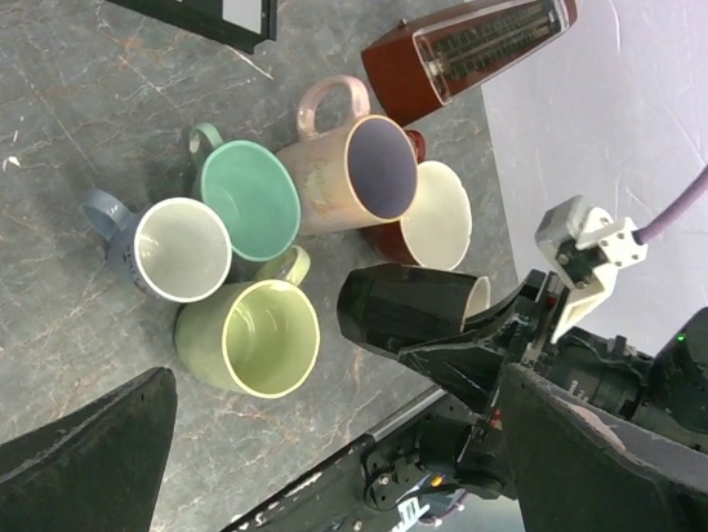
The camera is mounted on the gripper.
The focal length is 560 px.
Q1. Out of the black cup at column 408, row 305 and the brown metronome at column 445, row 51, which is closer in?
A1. The black cup.

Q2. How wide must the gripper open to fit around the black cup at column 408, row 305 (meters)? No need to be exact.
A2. 0.06 meters.

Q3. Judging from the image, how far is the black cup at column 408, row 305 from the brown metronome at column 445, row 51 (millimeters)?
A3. 291 millimeters.

